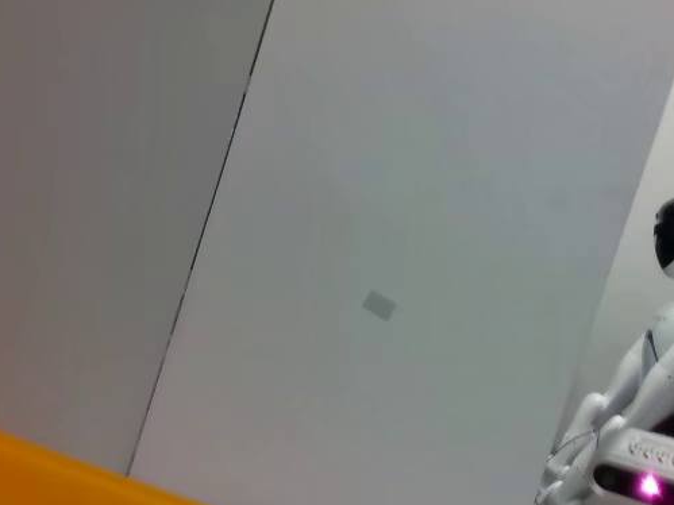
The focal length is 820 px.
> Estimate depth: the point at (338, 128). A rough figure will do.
Maybe 83 cm.
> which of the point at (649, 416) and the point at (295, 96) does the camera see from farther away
My answer is the point at (649, 416).
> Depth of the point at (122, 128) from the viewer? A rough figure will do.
Around 64 cm.
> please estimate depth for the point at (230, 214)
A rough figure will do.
Close to 84 cm.
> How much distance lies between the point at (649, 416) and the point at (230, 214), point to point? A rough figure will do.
The distance is about 136 cm.
